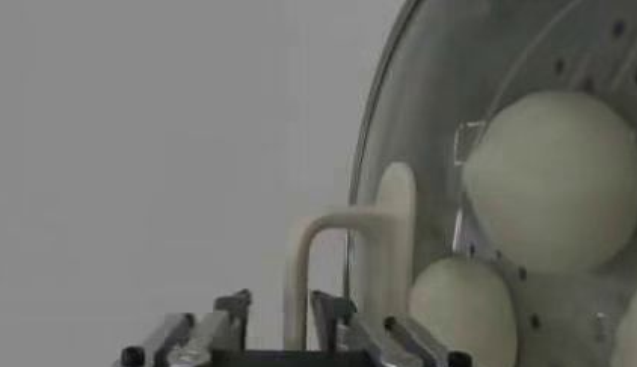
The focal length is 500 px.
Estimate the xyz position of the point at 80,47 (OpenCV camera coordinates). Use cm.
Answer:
(-22.2, -12.7, 44.0)

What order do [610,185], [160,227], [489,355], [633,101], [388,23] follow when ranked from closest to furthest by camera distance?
[610,185]
[633,101]
[489,355]
[160,227]
[388,23]

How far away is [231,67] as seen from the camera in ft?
1.522

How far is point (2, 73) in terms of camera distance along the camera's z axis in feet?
1.414

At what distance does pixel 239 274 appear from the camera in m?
0.465

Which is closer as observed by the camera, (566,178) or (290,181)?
(566,178)

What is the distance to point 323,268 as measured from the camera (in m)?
0.488

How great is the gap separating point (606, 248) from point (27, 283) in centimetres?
44.9

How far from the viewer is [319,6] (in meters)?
0.479

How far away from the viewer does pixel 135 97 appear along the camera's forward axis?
1.476 feet

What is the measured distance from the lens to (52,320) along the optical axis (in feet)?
1.430

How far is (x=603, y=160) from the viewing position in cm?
19.5

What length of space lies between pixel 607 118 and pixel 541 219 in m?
0.047

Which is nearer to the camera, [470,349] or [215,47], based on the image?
[470,349]

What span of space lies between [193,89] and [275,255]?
175mm

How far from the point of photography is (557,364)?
246 mm

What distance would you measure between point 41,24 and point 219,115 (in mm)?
186

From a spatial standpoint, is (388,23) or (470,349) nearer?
(470,349)

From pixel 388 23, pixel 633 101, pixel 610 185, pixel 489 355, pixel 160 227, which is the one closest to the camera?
pixel 610 185

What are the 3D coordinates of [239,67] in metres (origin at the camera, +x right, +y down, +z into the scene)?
(-0.076, -0.110, 0.465)

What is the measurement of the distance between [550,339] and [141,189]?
0.348 meters

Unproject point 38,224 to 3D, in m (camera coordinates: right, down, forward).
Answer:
(-0.261, 0.038, 0.436)

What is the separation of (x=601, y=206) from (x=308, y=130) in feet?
1.017
